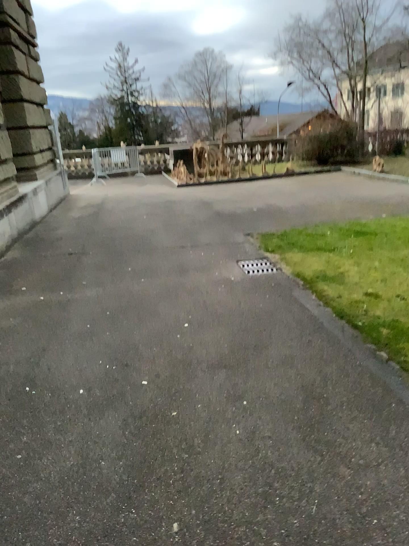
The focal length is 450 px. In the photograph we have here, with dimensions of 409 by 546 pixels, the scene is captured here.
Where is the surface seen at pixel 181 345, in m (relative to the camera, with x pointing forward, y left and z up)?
(3.23, 0.16, -0.56)

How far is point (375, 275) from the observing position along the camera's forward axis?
4.24m

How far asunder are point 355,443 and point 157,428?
980mm

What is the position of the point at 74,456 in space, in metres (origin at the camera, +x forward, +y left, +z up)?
(2.16, 0.62, -0.90)

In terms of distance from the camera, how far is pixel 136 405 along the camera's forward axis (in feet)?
8.38

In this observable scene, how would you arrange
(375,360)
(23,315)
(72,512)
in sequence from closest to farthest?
(72,512) → (375,360) → (23,315)

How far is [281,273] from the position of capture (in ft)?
15.2

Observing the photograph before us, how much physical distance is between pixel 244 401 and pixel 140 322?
136cm

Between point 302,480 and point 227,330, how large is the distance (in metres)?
1.55

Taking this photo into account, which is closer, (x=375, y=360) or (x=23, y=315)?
(x=375, y=360)

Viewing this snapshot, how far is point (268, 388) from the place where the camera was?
2656mm

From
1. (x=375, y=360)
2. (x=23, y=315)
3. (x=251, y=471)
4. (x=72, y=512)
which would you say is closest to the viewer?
(x=72, y=512)

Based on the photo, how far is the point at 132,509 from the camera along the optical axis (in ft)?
6.10

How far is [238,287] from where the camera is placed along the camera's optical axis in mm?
4289

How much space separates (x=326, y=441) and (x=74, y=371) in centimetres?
162

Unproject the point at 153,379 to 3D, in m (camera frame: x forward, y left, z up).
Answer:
(2.81, 0.31, -0.70)

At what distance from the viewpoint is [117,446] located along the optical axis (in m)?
2.23

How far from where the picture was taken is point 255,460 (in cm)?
208

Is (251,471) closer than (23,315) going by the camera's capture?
Yes

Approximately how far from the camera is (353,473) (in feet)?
6.49

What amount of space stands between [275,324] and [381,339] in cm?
78

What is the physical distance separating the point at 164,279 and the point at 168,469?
2.68 m
